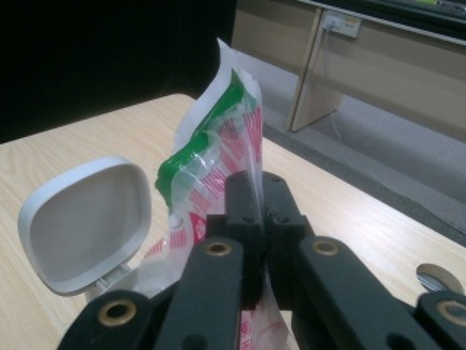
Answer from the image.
What's the minimum gripper opening that fits around the lid @ column 85, row 215 in cm?
Answer:
7.6
